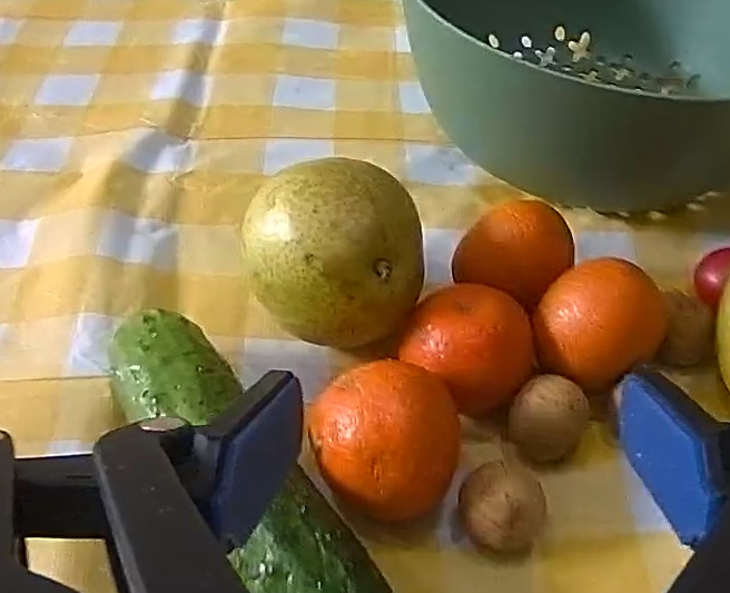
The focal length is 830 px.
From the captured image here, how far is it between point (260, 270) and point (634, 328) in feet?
0.396

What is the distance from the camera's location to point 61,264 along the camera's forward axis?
0.305 m

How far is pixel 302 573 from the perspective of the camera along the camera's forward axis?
7.83 inches

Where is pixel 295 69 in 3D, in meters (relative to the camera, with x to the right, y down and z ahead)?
(-0.036, -0.114, 0.409)

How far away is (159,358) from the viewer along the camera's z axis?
24.5cm

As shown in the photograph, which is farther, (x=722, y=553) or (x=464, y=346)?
(x=464, y=346)

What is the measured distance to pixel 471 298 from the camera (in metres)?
0.262

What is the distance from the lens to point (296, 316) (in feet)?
0.862

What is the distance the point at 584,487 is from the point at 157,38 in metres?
0.321

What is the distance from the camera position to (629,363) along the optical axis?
0.859ft

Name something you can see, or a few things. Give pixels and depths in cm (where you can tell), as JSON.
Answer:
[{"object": "cucumber", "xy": [189, 376], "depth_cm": 23.9}, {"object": "empty green colander bowl", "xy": [601, 70]}, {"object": "red cherry tomato", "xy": [718, 273]}]

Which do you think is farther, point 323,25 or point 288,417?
point 323,25

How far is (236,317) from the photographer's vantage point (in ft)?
0.982

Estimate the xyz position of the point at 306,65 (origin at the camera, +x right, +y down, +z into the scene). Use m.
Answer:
(-0.031, -0.117, 0.412)

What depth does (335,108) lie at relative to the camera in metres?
0.388

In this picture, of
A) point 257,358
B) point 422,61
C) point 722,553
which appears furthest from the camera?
point 422,61

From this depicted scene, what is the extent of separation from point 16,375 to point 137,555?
21.8 cm

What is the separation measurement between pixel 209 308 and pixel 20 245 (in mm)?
87
